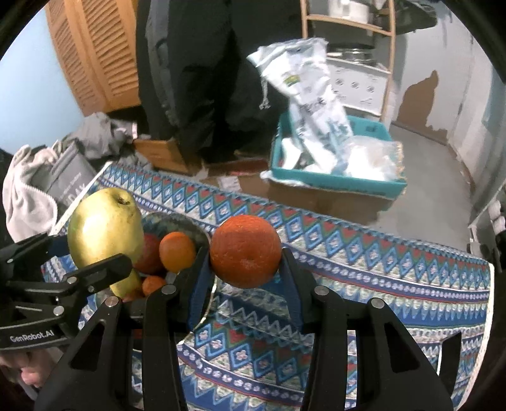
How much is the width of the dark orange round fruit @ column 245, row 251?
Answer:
4.1 cm
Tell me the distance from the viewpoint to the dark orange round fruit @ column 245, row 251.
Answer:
10.1 cm
